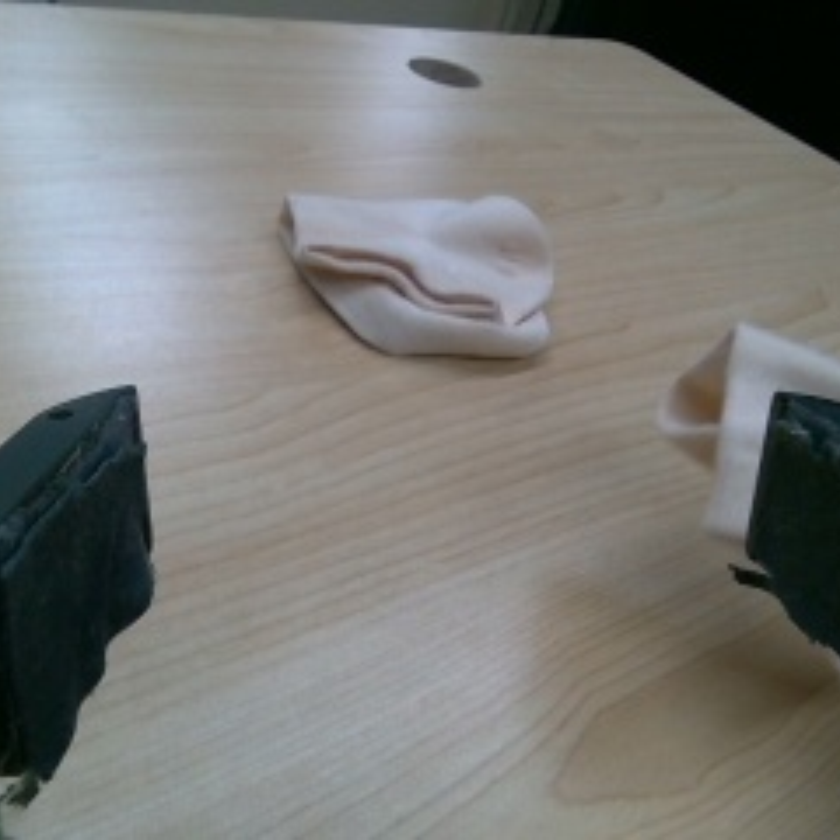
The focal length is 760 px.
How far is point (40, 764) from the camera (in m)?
0.07
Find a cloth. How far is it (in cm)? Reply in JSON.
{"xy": [428, 271], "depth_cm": 26.0}
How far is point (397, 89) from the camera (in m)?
0.44
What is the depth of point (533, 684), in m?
0.17
